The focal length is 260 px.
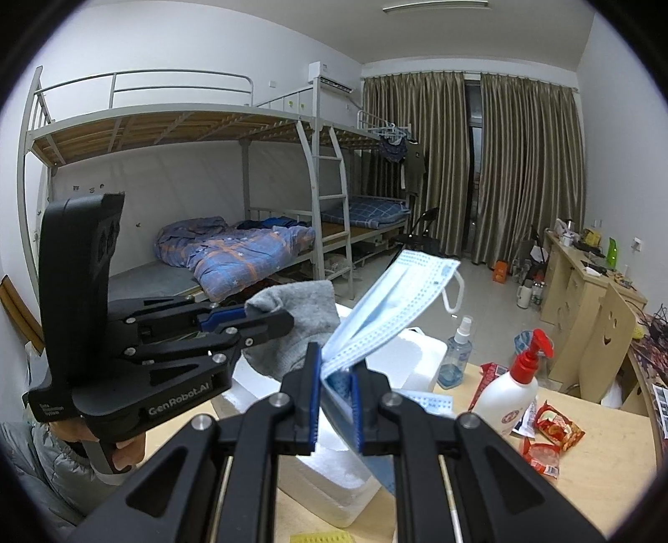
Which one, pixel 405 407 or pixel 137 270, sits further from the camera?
pixel 137 270

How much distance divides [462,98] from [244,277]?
3401mm

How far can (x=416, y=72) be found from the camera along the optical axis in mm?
2555

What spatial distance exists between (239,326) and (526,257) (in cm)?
307.3

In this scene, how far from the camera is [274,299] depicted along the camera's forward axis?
17.4 centimetres

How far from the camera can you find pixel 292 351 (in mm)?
172

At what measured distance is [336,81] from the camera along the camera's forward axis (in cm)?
260.0

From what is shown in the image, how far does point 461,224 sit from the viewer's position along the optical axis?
10.014ft

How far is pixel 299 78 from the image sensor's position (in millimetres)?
2326

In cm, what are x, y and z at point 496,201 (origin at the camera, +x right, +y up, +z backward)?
(203.2, 103.3, -262.3)

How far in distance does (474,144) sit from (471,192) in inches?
27.06

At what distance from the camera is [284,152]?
255.7cm

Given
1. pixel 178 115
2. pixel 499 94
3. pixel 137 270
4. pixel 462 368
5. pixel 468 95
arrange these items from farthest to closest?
pixel 468 95
pixel 499 94
pixel 137 270
pixel 178 115
pixel 462 368

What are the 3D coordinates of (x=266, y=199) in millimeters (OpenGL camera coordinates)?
(-718, 899, -2546)

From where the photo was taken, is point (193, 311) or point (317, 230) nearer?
point (193, 311)

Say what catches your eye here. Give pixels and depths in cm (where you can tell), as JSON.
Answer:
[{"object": "clear spray bottle", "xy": [457, 355]}, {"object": "foam box", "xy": [417, 351], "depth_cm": 22.9}, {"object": "bunk bed", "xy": [317, 167], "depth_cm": 168.5}, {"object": "light blue face mask", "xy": [401, 300], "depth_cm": 12.5}, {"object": "wooden table", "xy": [605, 451]}]

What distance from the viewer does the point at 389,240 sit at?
3.24m

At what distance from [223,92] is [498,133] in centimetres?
314.2
